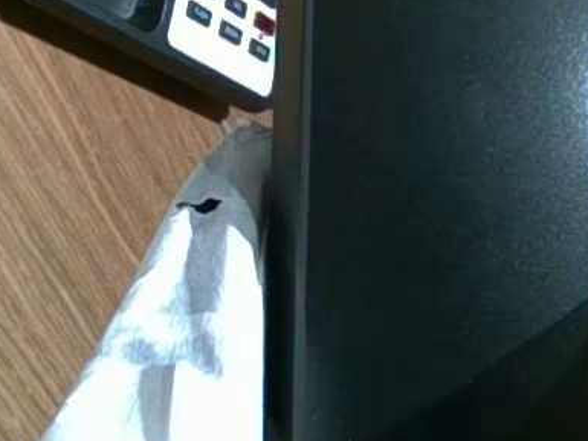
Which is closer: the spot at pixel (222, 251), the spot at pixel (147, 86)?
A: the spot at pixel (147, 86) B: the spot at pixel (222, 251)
B
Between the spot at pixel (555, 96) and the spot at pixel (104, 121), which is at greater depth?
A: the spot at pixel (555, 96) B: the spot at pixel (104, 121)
B
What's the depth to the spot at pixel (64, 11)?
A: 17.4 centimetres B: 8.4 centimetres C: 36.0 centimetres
C
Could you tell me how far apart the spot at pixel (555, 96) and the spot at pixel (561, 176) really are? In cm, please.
0.9 centimetres
